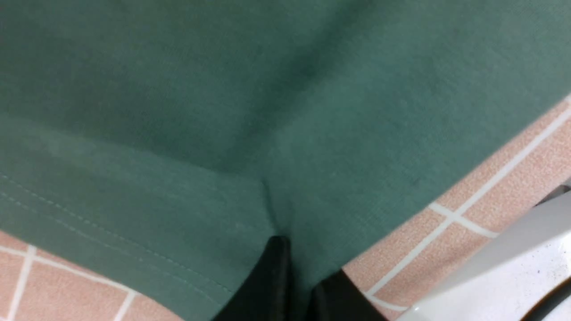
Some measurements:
**What's the depth of the spot at pixel (143, 188) in this frame? [mm] Format: JSON**
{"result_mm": 134}

**dist the spot at pixel (281, 291) to the spot at pixel (313, 265)? [mm] Format: JSON**
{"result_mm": 14}

**between the spot at pixel (141, 171) and the spot at pixel (353, 288) which is further from camera
Format: JSON**
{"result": "spot at pixel (141, 171)"}

**The spot at pixel (313, 265) is how far from the camera? [mm] Format: JSON**
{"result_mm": 96}

**Is the camera more than 200 mm away from the spot at pixel (130, 170)? Format: JSON**
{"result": false}

**The spot at pixel (116, 160) closer than 70 mm to the lens? Format: JSON**
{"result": false}

